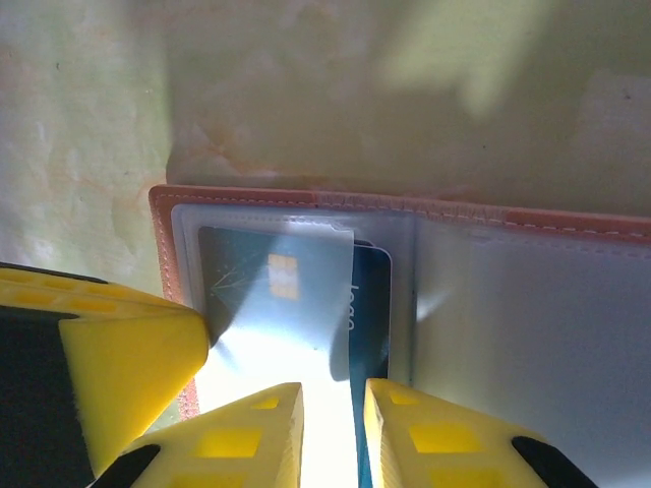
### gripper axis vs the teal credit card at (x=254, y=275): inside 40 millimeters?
yes

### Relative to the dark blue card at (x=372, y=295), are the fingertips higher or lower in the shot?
The fingertips are lower in the shot.

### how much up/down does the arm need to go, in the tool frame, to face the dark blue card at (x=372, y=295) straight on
It's 23 millimeters up.

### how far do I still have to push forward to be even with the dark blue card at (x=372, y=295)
10 millimeters.

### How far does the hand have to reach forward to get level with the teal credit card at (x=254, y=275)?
25 millimeters forward.

